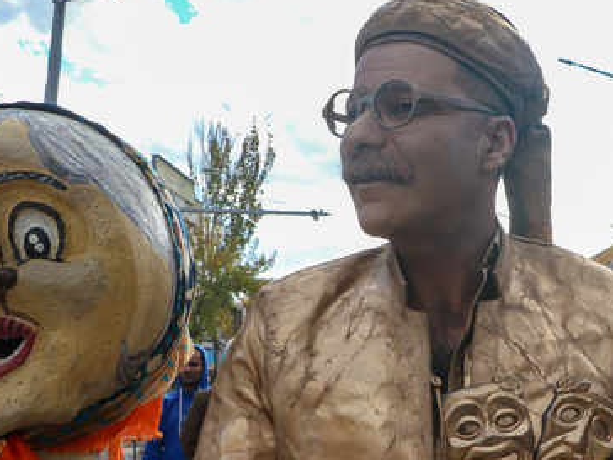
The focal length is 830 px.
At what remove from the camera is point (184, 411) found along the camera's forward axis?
5.40 m

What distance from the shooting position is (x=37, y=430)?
6.88 feet

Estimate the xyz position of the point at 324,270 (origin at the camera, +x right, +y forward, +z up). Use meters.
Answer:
(0.04, 1.81, -0.09)

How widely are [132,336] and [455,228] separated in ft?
2.76

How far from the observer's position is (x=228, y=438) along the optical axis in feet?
5.22

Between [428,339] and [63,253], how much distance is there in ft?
3.03

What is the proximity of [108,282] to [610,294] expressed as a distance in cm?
113

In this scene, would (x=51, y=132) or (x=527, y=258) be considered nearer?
(x=527, y=258)

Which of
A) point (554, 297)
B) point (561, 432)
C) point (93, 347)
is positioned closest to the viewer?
point (561, 432)

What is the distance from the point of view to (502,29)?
5.57 feet

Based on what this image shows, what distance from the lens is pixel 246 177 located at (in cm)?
2374

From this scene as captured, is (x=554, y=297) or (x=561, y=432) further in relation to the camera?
(x=554, y=297)

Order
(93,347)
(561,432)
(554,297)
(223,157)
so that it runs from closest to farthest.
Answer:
1. (561,432)
2. (554,297)
3. (93,347)
4. (223,157)

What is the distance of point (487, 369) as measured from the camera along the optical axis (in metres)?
1.52

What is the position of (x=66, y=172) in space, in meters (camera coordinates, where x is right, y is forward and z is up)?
(-0.56, 2.09, 0.13)

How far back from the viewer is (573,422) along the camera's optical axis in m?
1.37

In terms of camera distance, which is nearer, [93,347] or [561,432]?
[561,432]

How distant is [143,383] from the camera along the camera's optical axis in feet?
7.19

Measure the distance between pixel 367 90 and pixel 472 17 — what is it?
0.26m

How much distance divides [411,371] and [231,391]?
0.36m

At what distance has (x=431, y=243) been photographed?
1.64 metres

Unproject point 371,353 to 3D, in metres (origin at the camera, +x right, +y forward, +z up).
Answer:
(0.12, 1.58, -0.23)

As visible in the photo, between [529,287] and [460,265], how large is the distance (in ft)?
0.49
